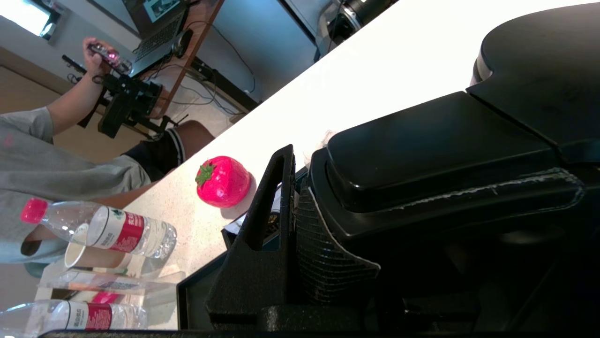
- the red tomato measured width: 3 in
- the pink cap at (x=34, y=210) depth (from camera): 16 in
